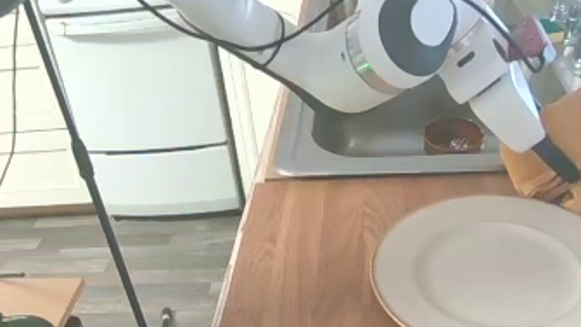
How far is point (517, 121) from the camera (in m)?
0.693
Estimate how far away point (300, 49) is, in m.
0.714
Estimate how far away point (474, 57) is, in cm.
70.0
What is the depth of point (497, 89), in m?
0.690
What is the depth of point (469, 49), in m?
0.712
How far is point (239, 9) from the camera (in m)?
0.619
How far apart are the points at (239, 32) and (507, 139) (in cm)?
29.7
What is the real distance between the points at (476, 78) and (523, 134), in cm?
7.6
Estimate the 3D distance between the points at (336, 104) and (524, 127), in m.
0.196
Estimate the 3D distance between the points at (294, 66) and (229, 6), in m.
0.132
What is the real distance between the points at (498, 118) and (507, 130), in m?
0.016
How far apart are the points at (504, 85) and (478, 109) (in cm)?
3.6
